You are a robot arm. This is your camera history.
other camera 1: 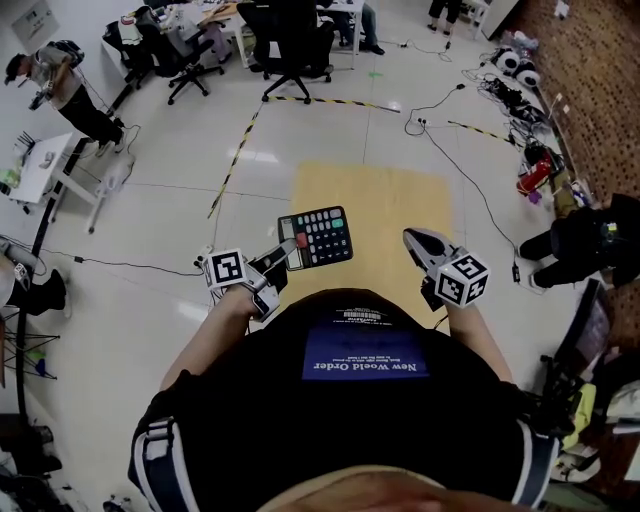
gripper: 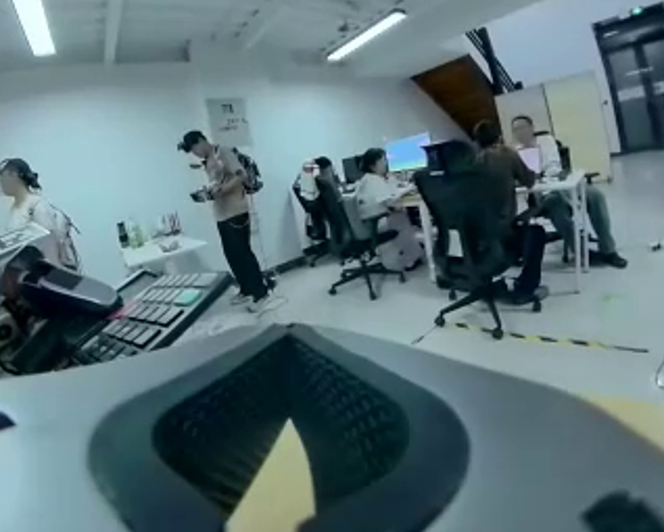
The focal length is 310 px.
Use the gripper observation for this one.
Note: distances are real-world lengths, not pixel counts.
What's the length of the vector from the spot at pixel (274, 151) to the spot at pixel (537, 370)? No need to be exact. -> About 324 cm, straight-line.
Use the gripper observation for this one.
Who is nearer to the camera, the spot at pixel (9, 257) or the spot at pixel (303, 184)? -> That would be the spot at pixel (9, 257).
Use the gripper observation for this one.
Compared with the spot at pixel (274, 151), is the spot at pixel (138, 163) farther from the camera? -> Nope.
